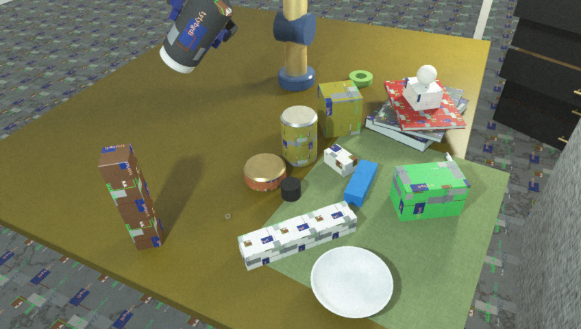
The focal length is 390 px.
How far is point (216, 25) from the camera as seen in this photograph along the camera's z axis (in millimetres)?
622

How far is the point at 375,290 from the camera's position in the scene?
1.966ft

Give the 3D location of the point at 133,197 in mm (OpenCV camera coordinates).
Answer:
(-241, 51, 603)

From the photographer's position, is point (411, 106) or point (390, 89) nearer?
point (411, 106)

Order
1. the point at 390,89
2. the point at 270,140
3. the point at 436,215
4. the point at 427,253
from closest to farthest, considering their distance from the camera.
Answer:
the point at 427,253
the point at 436,215
the point at 270,140
the point at 390,89

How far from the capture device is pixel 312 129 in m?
0.77

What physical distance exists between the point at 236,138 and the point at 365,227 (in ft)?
1.24

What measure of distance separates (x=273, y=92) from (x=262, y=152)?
0.25 meters

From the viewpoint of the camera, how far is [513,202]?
5.855 ft

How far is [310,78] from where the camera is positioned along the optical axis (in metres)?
1.05

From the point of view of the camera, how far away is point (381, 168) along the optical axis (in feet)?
2.68

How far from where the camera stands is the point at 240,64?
1195 millimetres

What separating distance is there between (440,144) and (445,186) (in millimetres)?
228

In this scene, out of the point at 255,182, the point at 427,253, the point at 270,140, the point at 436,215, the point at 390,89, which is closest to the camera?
the point at 427,253

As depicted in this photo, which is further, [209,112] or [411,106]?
[209,112]

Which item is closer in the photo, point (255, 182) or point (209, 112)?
point (255, 182)

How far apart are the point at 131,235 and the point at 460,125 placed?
27.02 inches

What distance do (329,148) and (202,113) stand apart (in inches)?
14.45

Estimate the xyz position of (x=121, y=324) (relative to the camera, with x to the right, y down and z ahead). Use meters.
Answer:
(-0.607, 0.575, 1.413)

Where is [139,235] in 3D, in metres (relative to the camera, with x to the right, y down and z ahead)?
(-0.252, 0.119, 0.658)

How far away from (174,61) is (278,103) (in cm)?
39.8

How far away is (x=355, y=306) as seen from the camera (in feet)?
1.91

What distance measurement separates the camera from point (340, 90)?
872 mm
